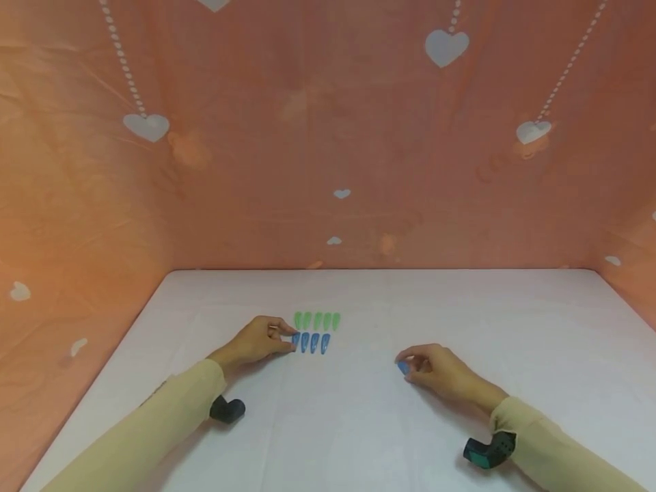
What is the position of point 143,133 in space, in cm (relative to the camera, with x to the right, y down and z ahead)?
(-26.9, -18.4, 49.7)

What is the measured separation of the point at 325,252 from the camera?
0.726m

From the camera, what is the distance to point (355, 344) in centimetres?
58.8

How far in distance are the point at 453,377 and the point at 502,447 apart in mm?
99

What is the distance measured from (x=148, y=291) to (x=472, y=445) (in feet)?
2.083

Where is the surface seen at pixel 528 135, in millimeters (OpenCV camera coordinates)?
(348, -215, 536)

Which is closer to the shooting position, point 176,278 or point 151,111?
point 151,111

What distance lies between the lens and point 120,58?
427 millimetres

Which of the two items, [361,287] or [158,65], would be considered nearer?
[158,65]

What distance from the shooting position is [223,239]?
683mm

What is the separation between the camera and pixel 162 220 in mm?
616

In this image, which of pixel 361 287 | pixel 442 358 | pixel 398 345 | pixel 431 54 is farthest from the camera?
pixel 361 287

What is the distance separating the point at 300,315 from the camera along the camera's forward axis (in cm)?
63.7

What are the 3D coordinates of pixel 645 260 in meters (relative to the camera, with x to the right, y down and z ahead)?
(0.631, 0.032, 0.596)

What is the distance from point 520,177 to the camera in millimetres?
605

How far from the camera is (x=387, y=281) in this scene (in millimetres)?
709

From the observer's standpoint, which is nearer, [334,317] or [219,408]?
[219,408]

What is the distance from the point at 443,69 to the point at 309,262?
0.485m

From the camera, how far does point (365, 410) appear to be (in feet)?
1.601

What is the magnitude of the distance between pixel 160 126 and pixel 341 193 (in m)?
0.302

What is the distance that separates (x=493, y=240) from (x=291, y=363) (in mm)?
513

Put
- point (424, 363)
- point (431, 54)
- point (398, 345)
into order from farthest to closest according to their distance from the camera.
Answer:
point (398, 345) → point (424, 363) → point (431, 54)

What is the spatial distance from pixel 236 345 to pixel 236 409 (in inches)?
3.79
